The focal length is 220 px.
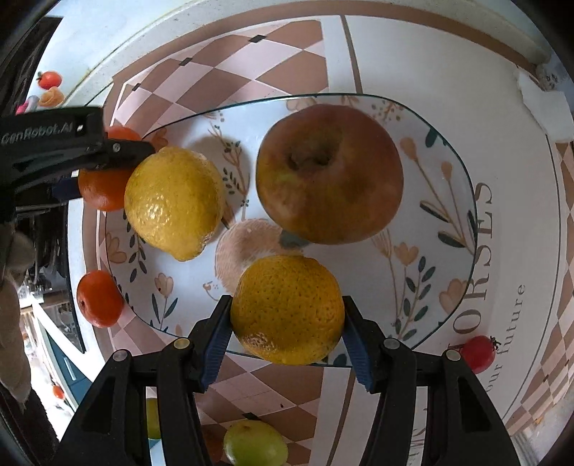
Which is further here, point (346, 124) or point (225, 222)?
point (225, 222)

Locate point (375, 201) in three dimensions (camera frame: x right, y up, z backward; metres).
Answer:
(0.033, 0.016, -0.077)

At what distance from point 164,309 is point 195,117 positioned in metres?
0.15

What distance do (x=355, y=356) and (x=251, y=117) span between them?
0.14 metres

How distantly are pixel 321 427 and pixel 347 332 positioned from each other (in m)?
0.14

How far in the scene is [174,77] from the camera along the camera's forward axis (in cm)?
16.3

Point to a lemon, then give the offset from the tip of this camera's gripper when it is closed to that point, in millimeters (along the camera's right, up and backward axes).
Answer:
[174,203], offset (-53, 56, 35)

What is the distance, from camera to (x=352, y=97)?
102 mm

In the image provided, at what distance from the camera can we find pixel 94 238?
20.1 cm

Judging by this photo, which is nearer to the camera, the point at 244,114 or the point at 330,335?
the point at 330,335

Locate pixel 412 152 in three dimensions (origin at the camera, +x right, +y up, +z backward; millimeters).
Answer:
(75, 54, -107)

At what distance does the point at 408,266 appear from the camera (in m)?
0.12

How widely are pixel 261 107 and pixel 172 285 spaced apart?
146 millimetres

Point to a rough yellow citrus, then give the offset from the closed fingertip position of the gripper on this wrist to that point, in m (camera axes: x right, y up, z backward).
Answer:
[287,308], offset (0.000, 0.012, 0.047)

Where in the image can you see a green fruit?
(255, 446)

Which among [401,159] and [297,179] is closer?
[297,179]

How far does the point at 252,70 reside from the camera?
0.471 feet

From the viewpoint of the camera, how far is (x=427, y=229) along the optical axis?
4.43 inches

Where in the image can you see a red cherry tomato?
[477, 353]

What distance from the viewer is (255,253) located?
0.14m

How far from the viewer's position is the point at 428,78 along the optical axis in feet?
0.36

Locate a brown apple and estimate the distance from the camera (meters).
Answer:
(328, 176), 0.074 meters

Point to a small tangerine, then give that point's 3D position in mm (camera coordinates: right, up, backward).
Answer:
(99, 299), at (-182, -55, -154)
